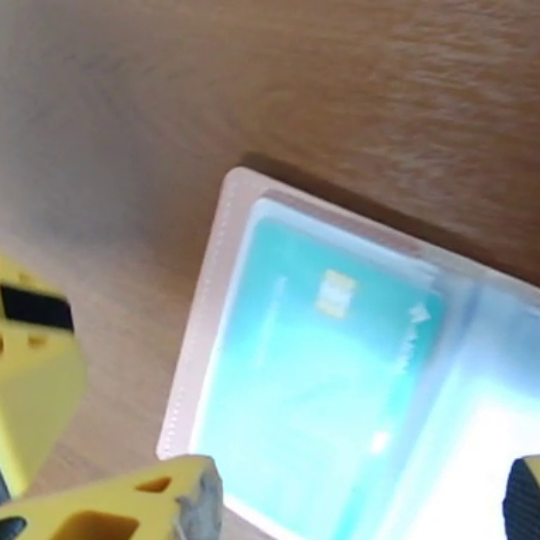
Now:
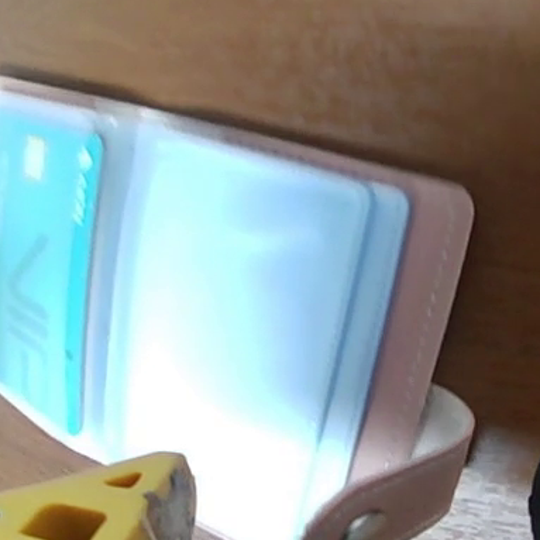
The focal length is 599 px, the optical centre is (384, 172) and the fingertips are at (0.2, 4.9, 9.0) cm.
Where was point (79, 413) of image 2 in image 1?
[350, 539]
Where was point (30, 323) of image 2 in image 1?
[304, 455]
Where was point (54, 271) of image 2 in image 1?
[353, 413]
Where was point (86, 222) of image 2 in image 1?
[411, 373]
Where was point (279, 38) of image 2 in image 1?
out of view
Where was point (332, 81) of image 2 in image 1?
out of view
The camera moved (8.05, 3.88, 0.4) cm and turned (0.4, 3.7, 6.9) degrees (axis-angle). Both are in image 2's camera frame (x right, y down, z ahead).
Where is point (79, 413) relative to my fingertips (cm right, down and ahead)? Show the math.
Same point in image 1: (350, 539)
Lens distortion: too large to triangulate
Depth ≈ 14.4 cm
Right of the camera ≈ -8.8 cm
Down from the camera ≈ 7.0 cm
From the fingertips = (right, down, depth) - fingertips = (-8.8, 7.0, 14.4) - (0.2, 4.9, 9.0) = (-9.0, 2.1, 5.4) cm
Between the fingers? no
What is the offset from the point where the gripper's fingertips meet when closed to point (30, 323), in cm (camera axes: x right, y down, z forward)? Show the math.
Same point in image 1: (304, 455)
Lens distortion: too large to triangulate
Depth ≈ 14.8 cm
Right of the camera ≈ -10.5 cm
Down from the camera ≈ 4.5 cm
From the fingertips = (right, down, depth) - fingertips = (-10.5, 4.5, 14.8) - (0.2, 4.9, 9.0) = (-10.7, -0.4, 5.8) cm
Between the fingers? no
